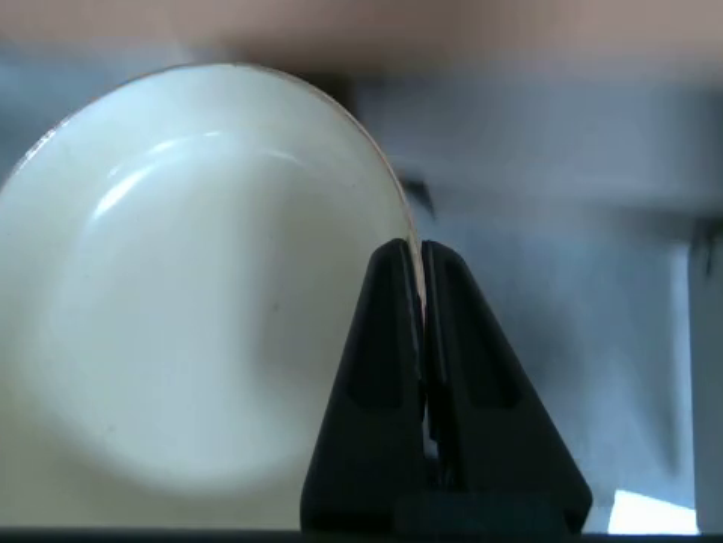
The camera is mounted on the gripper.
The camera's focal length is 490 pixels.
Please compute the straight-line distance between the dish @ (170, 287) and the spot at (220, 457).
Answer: 6cm
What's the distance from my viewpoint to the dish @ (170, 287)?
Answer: 17cm
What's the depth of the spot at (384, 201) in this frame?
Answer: 13cm
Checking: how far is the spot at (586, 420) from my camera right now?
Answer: 81cm
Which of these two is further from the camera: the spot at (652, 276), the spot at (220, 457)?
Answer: the spot at (652, 276)
